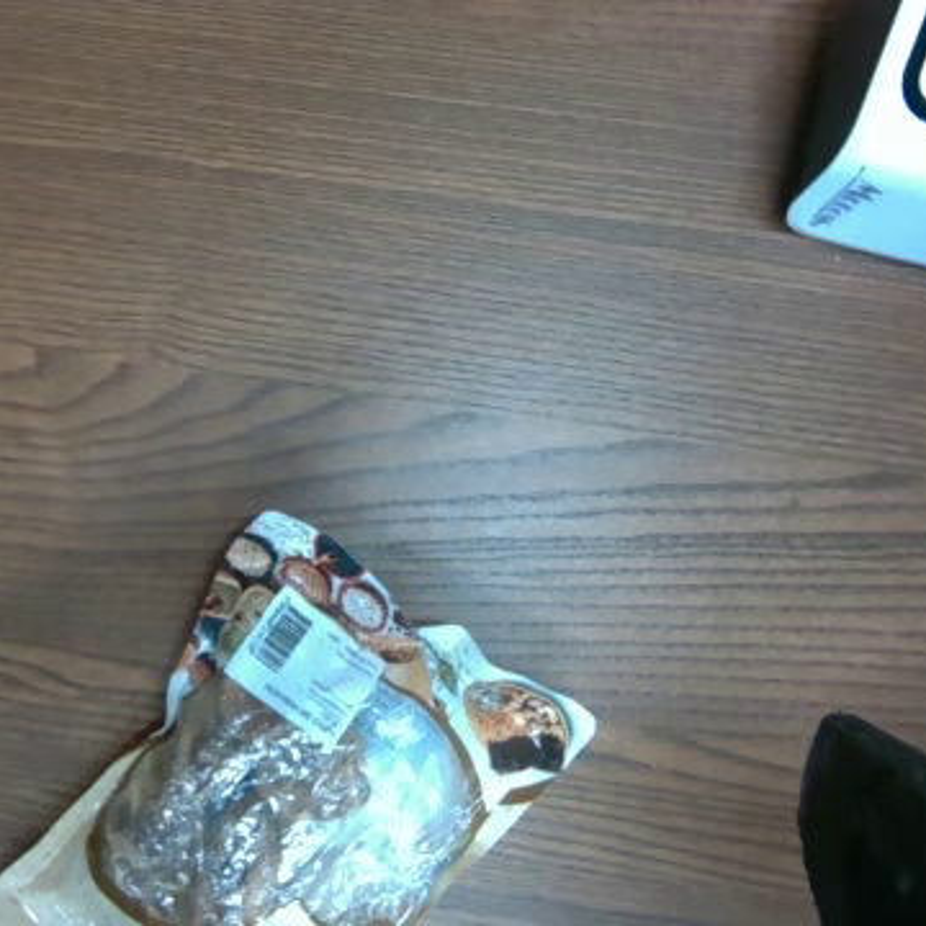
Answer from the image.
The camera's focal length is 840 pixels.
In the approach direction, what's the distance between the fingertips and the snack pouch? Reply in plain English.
The axial distance from the jaws to the snack pouch is 15.4 centimetres.
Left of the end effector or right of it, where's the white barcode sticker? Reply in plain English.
The lateral correction needed for the white barcode sticker is to the left.
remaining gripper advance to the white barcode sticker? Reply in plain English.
In the gripper's forward direction, the gap from the tips to the white barcode sticker measures 17.2 centimetres.
